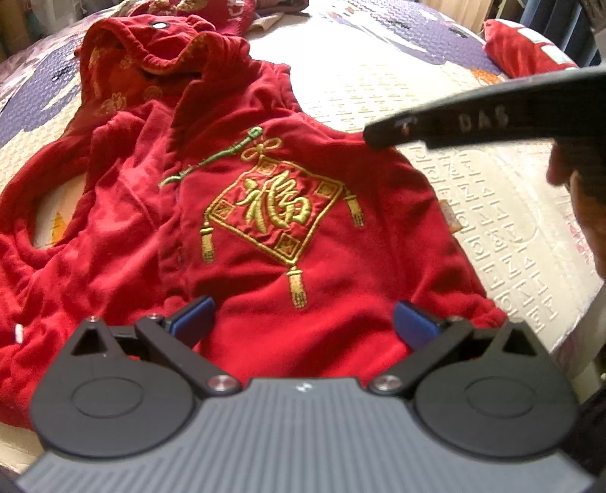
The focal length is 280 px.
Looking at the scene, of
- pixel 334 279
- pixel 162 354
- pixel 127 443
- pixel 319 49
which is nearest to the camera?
pixel 127 443

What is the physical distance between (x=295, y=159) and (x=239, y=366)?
0.450 feet

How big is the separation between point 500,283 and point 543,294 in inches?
2.08

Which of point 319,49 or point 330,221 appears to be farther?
point 319,49

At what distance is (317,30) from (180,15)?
0.240 meters

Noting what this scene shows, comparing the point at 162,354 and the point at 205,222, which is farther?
the point at 205,222

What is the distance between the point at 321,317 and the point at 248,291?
0.043 m

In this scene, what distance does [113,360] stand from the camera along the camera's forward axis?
0.193 ft

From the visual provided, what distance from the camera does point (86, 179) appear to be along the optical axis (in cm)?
18.2

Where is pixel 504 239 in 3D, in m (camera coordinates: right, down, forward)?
(0.169, 0.002, 0.195)

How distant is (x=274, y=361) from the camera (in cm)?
13.2

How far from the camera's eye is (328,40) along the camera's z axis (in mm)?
366

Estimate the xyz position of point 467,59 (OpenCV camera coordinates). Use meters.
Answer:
(0.320, -0.347, 0.405)

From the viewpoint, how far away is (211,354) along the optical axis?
0.440 feet

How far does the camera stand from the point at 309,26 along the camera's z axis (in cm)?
40.2

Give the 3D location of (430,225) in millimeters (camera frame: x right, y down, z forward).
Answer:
(76, -6, 158)

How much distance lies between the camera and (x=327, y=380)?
2.47 inches

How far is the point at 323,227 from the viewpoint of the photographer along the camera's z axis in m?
0.171

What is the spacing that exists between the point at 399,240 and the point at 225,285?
0.105 m

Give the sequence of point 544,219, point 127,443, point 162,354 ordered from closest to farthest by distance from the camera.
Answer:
point 127,443 < point 162,354 < point 544,219

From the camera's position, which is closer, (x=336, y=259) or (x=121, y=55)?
(x=336, y=259)

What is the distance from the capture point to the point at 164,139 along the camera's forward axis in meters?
0.205

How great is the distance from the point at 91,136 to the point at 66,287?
16.7cm
